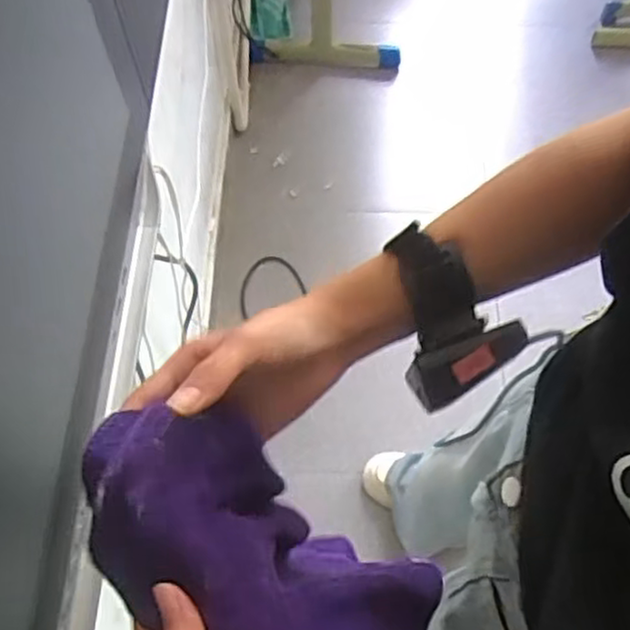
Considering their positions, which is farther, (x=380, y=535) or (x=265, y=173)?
(x=265, y=173)

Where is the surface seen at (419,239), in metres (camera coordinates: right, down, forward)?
(0.057, -0.041, 0.392)

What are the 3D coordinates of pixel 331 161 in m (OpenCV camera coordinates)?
(0.040, -0.372, 1.764)

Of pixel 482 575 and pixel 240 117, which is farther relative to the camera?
pixel 240 117

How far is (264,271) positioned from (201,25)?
0.50 meters

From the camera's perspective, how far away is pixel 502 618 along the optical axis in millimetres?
400

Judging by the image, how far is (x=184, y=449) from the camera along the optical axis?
346mm

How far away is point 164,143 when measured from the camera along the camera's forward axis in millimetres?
1247

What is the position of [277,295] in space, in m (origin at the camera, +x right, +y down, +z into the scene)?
(-0.080, -0.041, 1.565)

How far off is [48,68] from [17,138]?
84mm

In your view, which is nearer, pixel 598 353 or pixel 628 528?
pixel 628 528

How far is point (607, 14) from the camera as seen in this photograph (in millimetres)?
1938

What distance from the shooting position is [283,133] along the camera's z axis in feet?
5.75

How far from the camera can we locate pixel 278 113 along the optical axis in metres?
1.76

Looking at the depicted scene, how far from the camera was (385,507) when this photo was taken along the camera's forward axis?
129.8cm

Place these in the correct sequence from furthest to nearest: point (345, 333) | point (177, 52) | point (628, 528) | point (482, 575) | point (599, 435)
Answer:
point (177, 52) > point (482, 575) > point (345, 333) > point (599, 435) > point (628, 528)

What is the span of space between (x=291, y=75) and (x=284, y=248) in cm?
45.4

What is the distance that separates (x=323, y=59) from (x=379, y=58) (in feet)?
0.49

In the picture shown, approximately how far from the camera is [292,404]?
403 mm

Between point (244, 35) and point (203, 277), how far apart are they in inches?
26.38

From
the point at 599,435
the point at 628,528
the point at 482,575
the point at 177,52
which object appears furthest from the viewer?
the point at 177,52

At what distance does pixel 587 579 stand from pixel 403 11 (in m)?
2.31

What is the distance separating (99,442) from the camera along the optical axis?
1.131ft
